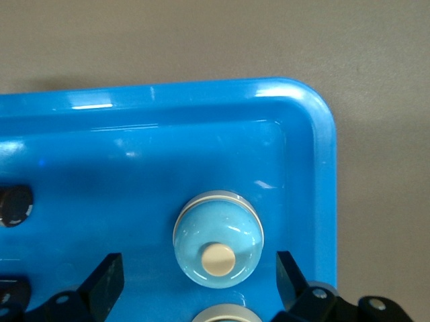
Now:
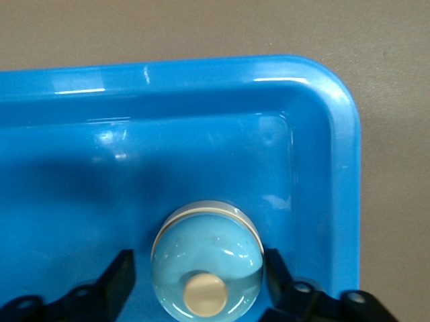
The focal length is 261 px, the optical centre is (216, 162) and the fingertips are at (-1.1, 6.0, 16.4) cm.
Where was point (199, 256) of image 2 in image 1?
[213, 231]
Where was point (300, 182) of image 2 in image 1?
[291, 174]
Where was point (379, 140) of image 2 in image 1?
[354, 138]
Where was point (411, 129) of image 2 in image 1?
[379, 129]
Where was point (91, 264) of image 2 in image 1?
[122, 243]
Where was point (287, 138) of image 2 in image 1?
[281, 140]
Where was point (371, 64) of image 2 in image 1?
[347, 77]
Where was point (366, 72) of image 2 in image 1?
[343, 83]
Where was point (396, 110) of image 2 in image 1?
[367, 114]
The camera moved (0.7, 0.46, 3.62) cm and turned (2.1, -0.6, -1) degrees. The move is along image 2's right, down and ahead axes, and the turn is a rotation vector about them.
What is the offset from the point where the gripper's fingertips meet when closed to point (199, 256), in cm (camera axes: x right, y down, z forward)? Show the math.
In image 1: (213, 231)
Lens distortion: small
Without the rotation = (213, 231) rotated by (-2.1, 0.6, 1) degrees = (214, 241)
Disparity in x = 214 - 199 = 15 px
Pixels from centre = 214 - 216 = -2 px
Depth = (focal length * move right - pixels from centre * move ahead) / disparity = (261 * 0.7 - (-2) * 3.62) / 15 = (182.7 - (-7.24)) / 15 = 189.94 / 15 = 12.7 cm
Right of the camera = (x - centre x) * depth / focal length = (199 - 216) * 12.7 / 261 = -0.8 cm
Down from the camera = (y - centre y) * depth / focal length = (256 - 162) * 12.7 / 261 = 4.6 cm
Offset = (right, down, depth) - fingertips = (-0.8, 4.6, 12.7) - (-1.1, 6.0, 16.4) = (0.3, -1.4, -3.7) cm
Between the fingers? maybe
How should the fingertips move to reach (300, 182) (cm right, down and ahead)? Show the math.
In image 1: (291, 174)
Lens distortion: small
Without the rotation = (291, 174) rotated by (-2.1, 0.6, 1) degrees = (294, 185)
Disparity in x = 294 - 300 = -6 px, too small to triangulate
Depth ~ 14.5 cm
Right of the camera = (x - centre x) * depth / focal length = (300 - 216) * 14.5 / 261 = 4.7 cm
Down from the camera = (y - centre y) * depth / focal length = (182 - 162) * 14.5 / 261 = 1.1 cm
Offset = (right, down, depth) - fingertips = (4.7, 1.1, 14.5) - (-1.1, 6.0, 16.4) = (5.8, -4.9, -1.9) cm
Between the fingers? no
